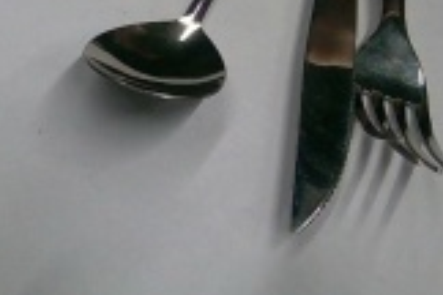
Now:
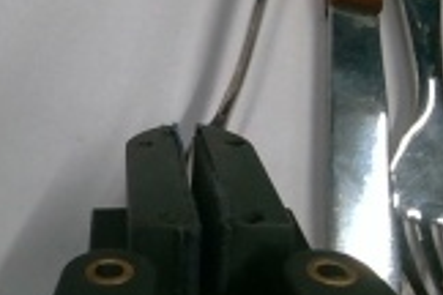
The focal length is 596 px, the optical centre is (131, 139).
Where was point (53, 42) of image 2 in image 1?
out of view
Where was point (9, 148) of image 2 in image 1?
[72, 11]
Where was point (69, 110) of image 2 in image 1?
out of view
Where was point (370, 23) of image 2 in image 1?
out of view
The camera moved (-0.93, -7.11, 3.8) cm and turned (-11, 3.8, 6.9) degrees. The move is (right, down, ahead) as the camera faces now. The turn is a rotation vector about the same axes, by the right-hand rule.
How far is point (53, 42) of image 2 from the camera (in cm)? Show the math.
In image 1: out of view, so can't triangulate
Depth: about 14.2 cm
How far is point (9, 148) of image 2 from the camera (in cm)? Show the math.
In image 1: (72, 11)
Lens distortion: small
With the camera's turn undone = (72, 11) rotated by (11, -3.8, -6.9) degrees = (3, -106)
Parallax in y = -106 - 148 = -254 px
Pixels from centre = -106 - 139 = -245 px
Depth = (focal length * move down - pixels from centre * move ahead) / parallax = (596 * (-7.11) - (-245) * 3.8) / (-254) = (-4237.56 - (-931)) / (-254) = -3306.56 / (-254) = 13.0 cm
